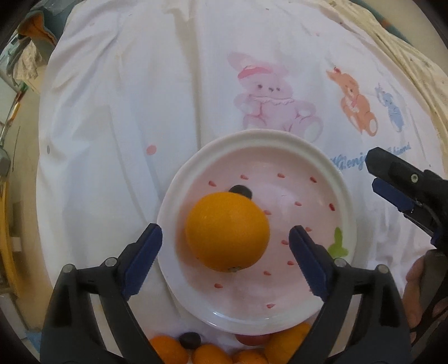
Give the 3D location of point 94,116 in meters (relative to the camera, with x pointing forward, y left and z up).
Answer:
(0.140, 0.144, 0.069)

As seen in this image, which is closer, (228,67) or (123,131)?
(123,131)

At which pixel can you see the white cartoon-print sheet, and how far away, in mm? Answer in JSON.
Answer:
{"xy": [140, 111], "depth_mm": 157}

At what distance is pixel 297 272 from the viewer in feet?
0.500

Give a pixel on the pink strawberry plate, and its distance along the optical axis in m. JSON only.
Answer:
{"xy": [279, 140], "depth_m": 0.161}

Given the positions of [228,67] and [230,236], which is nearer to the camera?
[230,236]

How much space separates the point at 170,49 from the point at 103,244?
25.1 cm

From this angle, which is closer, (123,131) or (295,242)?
(295,242)

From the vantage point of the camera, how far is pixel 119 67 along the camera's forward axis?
0.535 ft

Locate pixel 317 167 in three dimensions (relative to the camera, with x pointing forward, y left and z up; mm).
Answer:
(164, -98, 13)

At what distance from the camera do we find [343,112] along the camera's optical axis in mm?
197

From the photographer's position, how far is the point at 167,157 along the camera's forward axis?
0.511 ft

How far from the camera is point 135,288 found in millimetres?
64

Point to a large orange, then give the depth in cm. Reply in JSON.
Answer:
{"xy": [227, 231], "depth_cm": 10.4}

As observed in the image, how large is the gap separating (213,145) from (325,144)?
136 mm

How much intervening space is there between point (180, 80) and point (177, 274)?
7.87 inches

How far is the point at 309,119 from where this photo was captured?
189 mm

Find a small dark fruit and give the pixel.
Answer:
(241, 191)

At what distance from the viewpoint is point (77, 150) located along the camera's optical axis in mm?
126

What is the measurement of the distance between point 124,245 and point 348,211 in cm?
22.6

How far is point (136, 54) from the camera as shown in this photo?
0.174 metres
